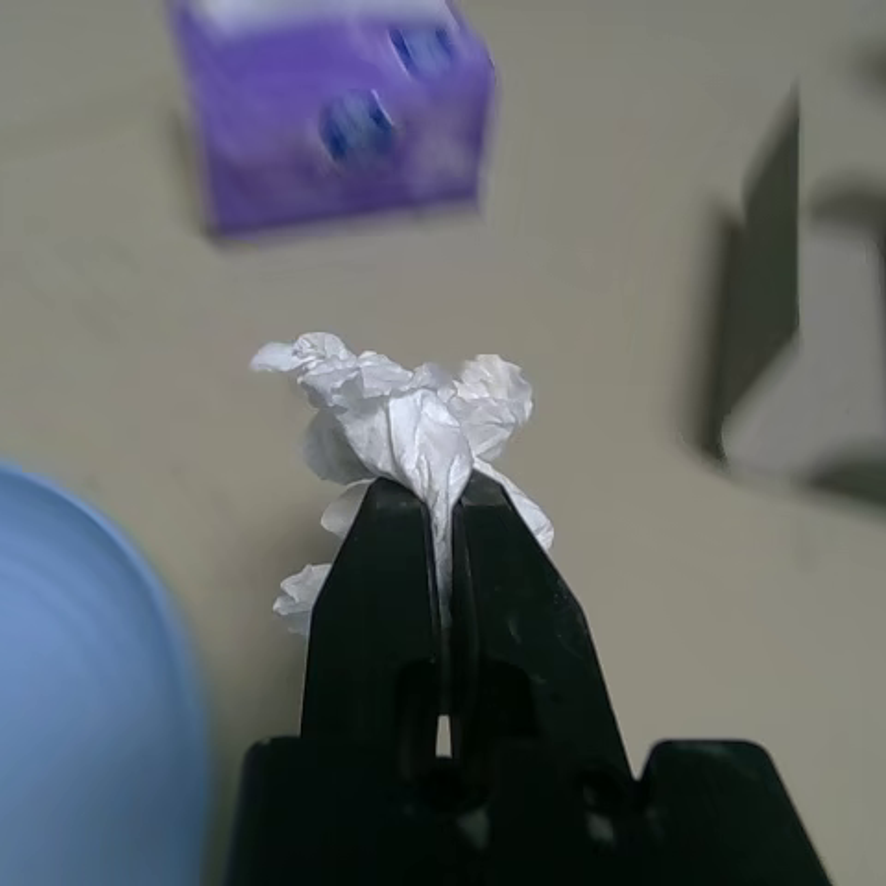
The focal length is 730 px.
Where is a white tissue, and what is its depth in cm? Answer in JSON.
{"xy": [427, 425], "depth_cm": 11.4}
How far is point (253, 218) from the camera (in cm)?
29.7
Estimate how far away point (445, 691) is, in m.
0.092
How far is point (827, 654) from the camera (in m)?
0.191
